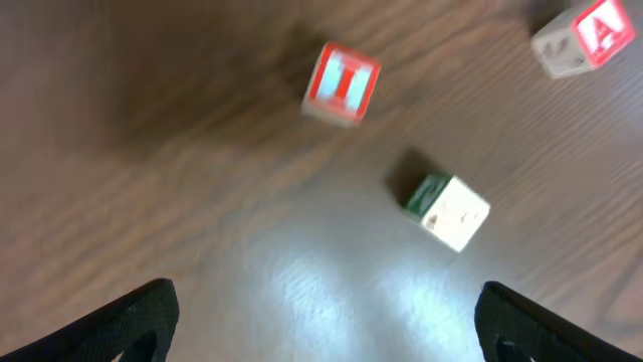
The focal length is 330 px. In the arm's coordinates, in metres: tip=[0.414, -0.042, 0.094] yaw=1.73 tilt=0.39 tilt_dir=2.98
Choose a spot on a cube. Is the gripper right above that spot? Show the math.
Cube: at (347, 71)
Going straight down, the gripper lands at: (300, 221)
Error right in the picture ≈ 0.020 m
Error up in the picture ≈ 0.081 m
Picture right, in the arm's axes = (cos(yaw), sin(yaw)) = (cos(1.73), sin(1.73)) = (-0.159, 0.987)
Picture up, in the arm's axes = (-sin(yaw), cos(yaw)) = (-0.987, -0.159)
Move = error right · picture right + error up · picture up = 0.020 · (-0.159, 0.987) + 0.081 · (-0.987, -0.159) = (-0.083, 0.007) m
New position = tip + move = (0.414, -0.042) + (-0.083, 0.007) = (0.331, -0.035) m
Distance to move = √((-0.083)² + 0.007²) = 0.083 m
Lined up (within 0.02 m)? 0.083 ≥ 0.02, so no
